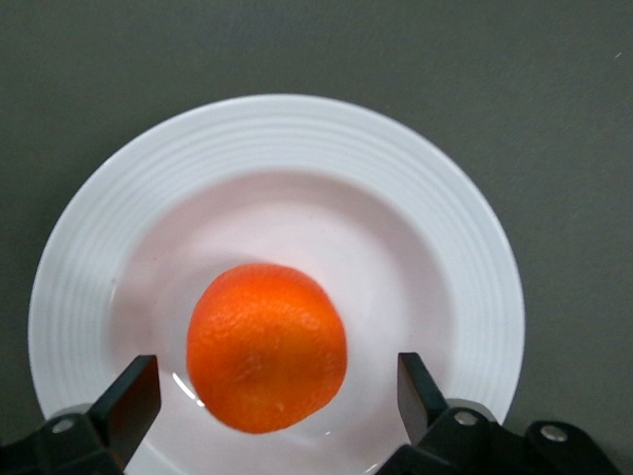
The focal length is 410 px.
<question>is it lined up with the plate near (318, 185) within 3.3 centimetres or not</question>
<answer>No</answer>
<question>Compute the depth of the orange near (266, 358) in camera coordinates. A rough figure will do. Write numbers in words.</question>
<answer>Fifteen centimetres</answer>
